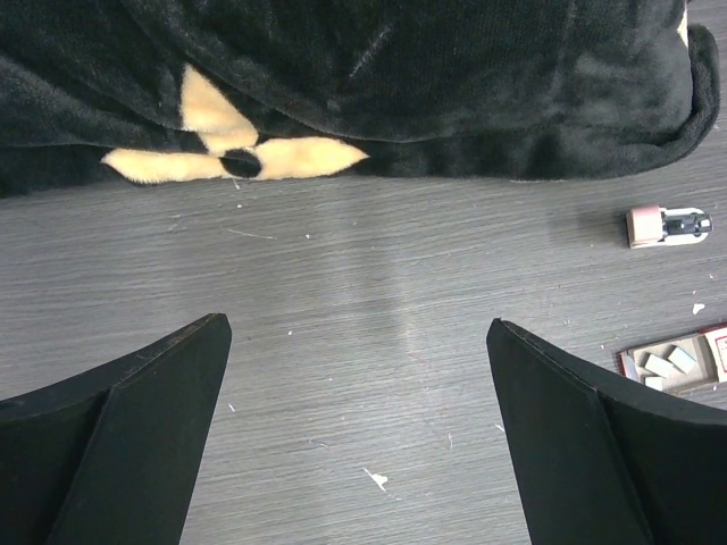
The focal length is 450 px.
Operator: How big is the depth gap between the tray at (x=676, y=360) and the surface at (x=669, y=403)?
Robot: That's about 25.7 centimetres.
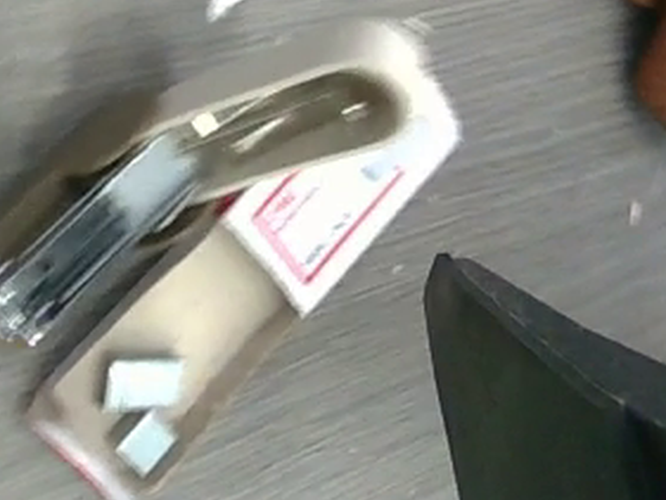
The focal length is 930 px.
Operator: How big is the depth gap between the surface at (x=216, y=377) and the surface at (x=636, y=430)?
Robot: That's about 16.2 centimetres.
